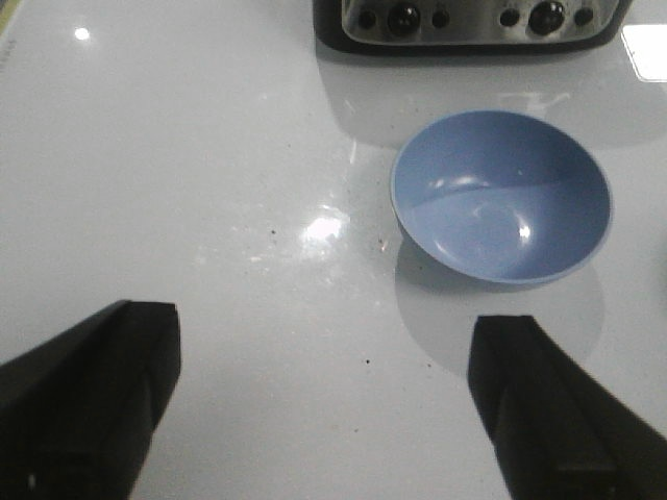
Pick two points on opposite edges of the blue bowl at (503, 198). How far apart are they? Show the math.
Physical size ≈ 13.2 cm
Opposite edges: (395, 161), (607, 232)
Apparent size = √((607 - 395)² + (232 - 161)²) = 224 px
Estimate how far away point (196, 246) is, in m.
0.37
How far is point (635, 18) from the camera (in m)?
0.48
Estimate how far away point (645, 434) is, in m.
0.07
